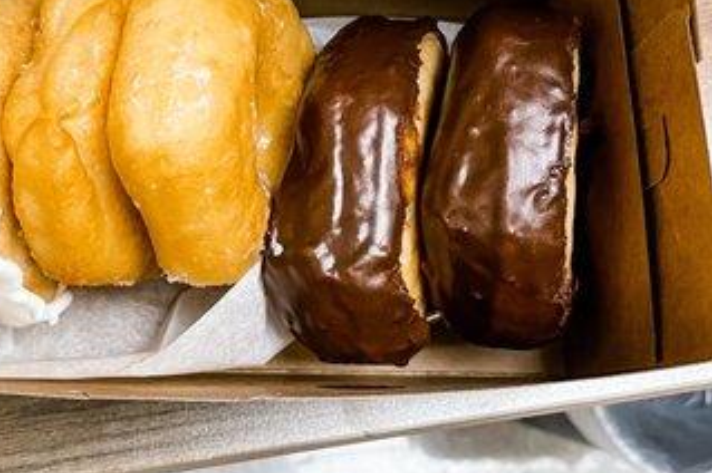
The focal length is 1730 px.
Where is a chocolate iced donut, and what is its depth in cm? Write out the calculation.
Position in the image: (358, 197)
Edges: (335, 358), (380, 18)
Size in the image = √((380 − 335)² + (358 − 18)²) = 343 px
True size ≈ 7.9 cm
Distance from the camera = focal length × true size ÷ size in the image = 1730 × 7.9 ÷ 343 = 39.8 cm
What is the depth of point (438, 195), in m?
0.390
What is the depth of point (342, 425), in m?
0.397
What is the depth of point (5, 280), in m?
0.415
